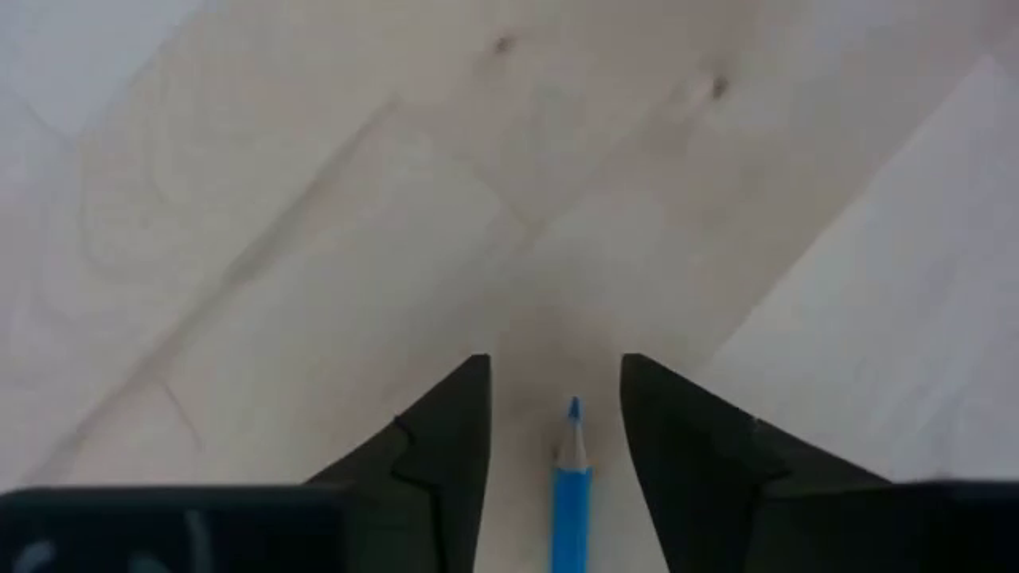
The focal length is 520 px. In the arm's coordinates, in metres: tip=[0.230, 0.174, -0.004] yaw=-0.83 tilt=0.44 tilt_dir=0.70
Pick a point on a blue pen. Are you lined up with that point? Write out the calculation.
Blue pen: pixel (570, 491)
Spot straight below the gripper: (557, 377)
Error right in the picture ≈ 0.003 m
Error up in the picture ≈ -0.025 m
Picture right, in the arm's axes = (cos(yaw), sin(yaw)) = (cos(-0.83), sin(-0.83)) = (0.675, -0.738)
Picture up, in the arm's axes = (-sin(yaw), cos(yaw)) = (0.738, 0.675)
Move = error right * picture right + error up * picture up = 0.003 * (0.675, -0.738) + (-0.025) * (0.738, 0.675) = (-0.016, -0.019) m
New position = tip + move = (0.230, 0.174) + (-0.016, -0.019) = (0.214, 0.155) m
Distance to move = sqrt((-0.016)^2 + (-0.019)^2) = 0.025 m
Lined up (within 0.02 m)? 0.025 >= 0.02, so no
